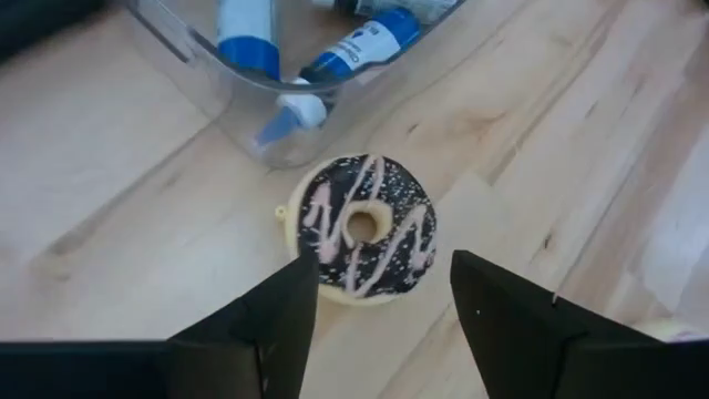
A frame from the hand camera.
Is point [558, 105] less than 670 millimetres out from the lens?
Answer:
yep
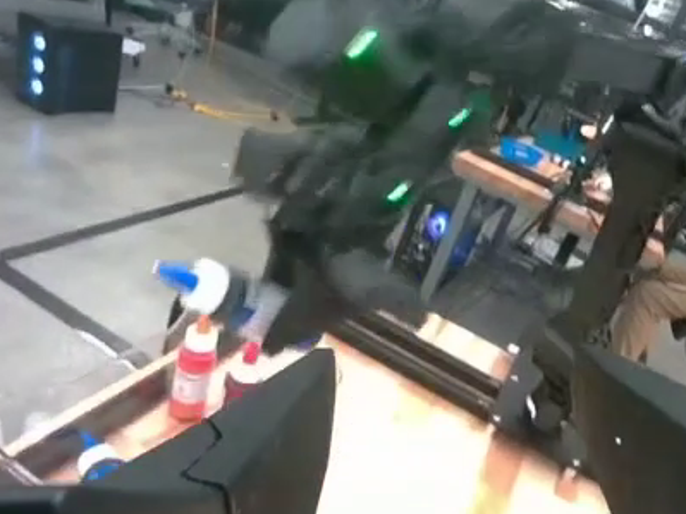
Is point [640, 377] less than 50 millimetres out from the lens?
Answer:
nope
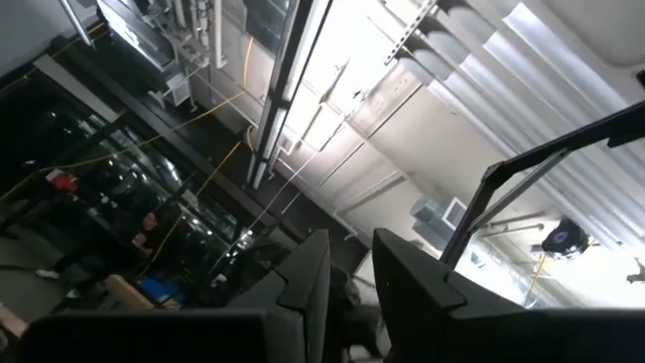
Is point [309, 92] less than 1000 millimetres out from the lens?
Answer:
nope
